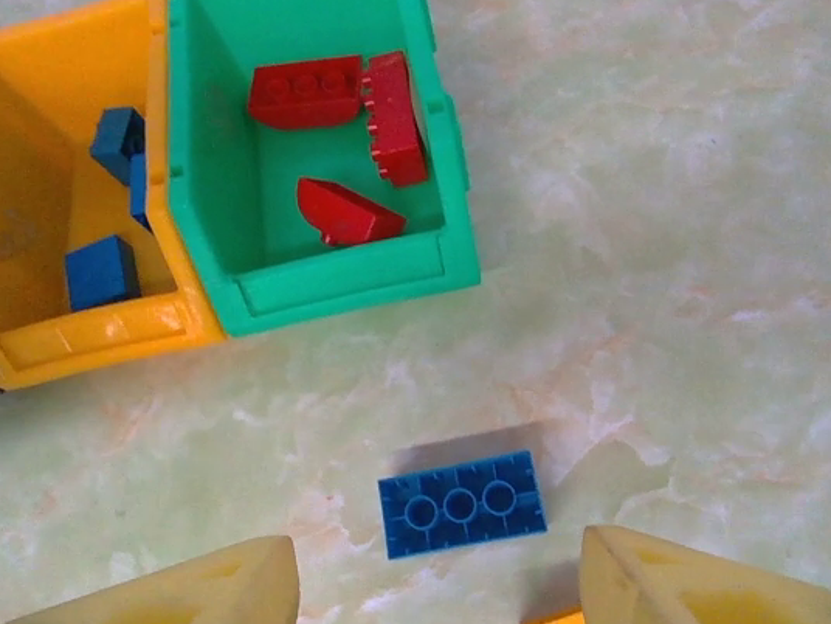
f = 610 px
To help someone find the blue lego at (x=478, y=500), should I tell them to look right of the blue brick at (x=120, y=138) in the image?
yes
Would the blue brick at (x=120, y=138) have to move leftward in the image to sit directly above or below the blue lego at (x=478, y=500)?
no
